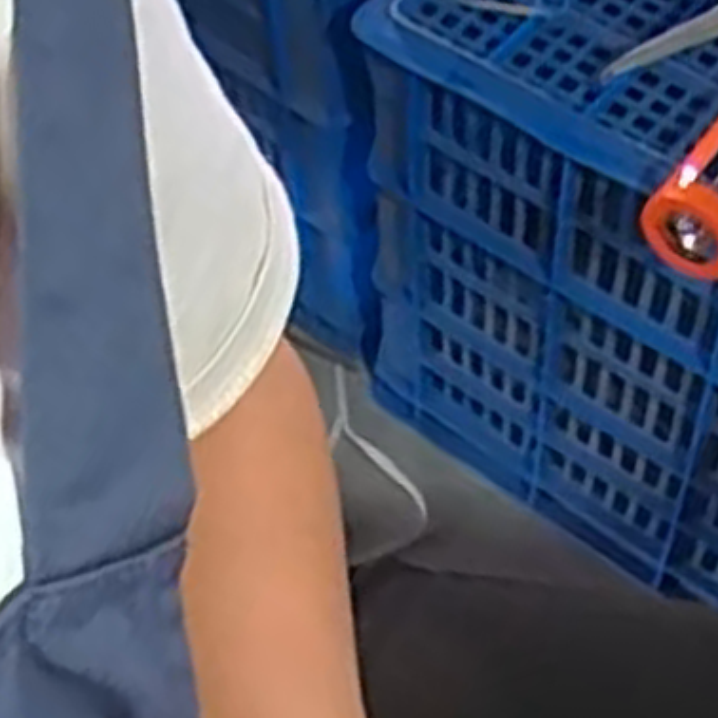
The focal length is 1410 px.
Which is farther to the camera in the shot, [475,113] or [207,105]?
[475,113]

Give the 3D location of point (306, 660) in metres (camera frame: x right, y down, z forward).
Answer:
(-0.012, 0.068, 0.330)

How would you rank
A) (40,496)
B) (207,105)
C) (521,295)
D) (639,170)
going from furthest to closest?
(521,295), (639,170), (207,105), (40,496)

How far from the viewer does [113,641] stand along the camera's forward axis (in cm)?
25.9

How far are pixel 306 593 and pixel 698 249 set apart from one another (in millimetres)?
419

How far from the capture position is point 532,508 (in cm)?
108.2

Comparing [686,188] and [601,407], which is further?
[601,407]

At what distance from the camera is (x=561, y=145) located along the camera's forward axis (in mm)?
769

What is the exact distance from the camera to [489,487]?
3.615ft

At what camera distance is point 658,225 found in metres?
0.714

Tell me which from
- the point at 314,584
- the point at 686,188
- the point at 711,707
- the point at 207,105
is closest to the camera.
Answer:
the point at 207,105

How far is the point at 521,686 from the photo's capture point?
50.6cm

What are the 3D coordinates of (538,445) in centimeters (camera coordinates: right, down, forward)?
(13.4, 6.4, 106.2)

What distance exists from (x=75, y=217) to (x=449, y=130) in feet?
2.052

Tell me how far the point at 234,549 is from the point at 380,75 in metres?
0.564

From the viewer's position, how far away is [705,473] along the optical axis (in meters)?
0.916

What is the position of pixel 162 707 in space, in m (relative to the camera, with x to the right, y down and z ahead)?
(-0.036, 0.064, 0.271)

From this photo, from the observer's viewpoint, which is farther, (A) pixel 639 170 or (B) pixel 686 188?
(A) pixel 639 170

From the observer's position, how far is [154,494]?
0.249m

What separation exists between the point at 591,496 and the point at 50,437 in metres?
0.837

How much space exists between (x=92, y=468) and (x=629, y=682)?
0.298 metres

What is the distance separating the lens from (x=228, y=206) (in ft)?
1.060

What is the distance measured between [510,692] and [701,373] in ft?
1.222
